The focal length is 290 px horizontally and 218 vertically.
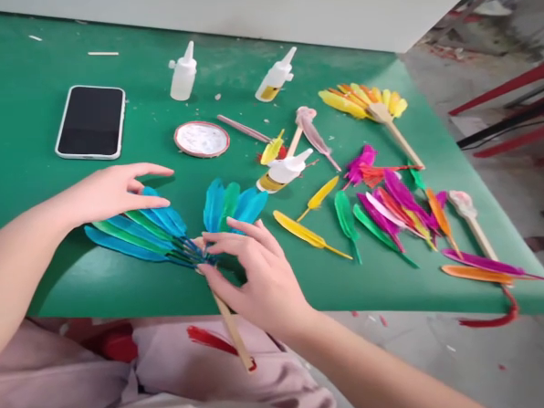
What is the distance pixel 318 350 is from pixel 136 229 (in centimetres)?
20.6

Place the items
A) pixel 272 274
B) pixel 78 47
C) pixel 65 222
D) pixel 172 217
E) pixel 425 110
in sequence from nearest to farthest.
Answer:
pixel 65 222
pixel 272 274
pixel 172 217
pixel 78 47
pixel 425 110

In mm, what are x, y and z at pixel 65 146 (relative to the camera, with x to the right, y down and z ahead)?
(-238, -89, 278)

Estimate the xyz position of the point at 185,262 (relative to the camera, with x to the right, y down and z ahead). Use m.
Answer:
(-0.088, 0.079, 0.285)

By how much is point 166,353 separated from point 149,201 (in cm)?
23.4

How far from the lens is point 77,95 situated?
0.312m

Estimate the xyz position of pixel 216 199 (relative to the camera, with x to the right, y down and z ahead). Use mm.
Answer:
(-63, -7, 316)

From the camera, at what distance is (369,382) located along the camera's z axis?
28.1 cm

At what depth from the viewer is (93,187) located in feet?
0.714

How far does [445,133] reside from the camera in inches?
22.47

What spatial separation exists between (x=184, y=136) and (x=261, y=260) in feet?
0.763

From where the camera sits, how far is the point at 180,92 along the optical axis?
0.378m

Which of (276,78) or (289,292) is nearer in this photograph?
(289,292)

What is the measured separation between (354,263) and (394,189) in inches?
6.00

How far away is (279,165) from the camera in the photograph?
316 millimetres

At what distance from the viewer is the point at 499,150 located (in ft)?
6.564

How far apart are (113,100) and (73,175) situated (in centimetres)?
15.7

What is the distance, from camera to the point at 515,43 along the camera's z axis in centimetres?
239.3

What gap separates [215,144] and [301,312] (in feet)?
0.875

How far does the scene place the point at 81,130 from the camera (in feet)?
0.967

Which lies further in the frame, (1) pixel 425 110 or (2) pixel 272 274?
(1) pixel 425 110

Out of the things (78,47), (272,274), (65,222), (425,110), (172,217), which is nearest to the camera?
(65,222)
